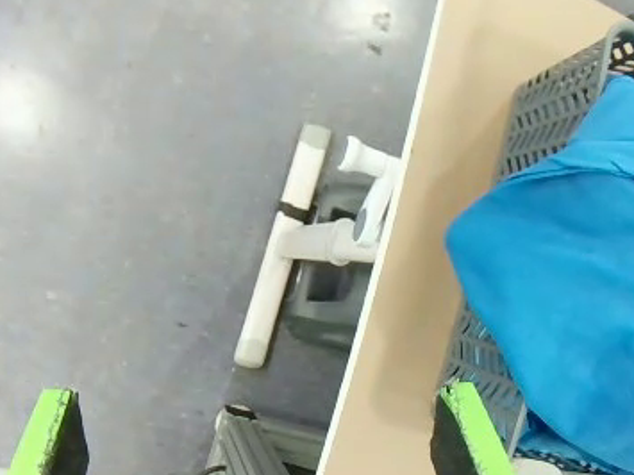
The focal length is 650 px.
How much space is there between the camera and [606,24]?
0.513m

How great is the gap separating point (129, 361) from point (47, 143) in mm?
464

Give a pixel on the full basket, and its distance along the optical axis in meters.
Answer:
(565, 104), 0.400 meters

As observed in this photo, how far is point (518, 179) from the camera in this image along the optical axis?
34.9cm

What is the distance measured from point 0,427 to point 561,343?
1187 mm

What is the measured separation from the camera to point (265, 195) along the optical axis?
131.1cm

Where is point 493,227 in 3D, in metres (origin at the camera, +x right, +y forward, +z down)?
(0.101, 0.361, -0.005)

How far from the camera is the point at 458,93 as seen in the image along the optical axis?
474 mm

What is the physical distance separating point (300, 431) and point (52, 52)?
90.6cm

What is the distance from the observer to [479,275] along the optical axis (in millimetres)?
366

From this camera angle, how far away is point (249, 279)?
1305 mm

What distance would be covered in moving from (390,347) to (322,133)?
0.887m

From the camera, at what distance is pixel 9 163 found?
3.870 feet

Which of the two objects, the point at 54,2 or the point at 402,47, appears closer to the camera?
the point at 54,2

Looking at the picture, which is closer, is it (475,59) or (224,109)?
(475,59)

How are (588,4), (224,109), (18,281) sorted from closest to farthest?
(588,4) < (18,281) < (224,109)

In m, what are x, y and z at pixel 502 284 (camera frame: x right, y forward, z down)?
(0.104, 0.354, 0.027)

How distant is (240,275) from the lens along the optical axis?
130.0 cm
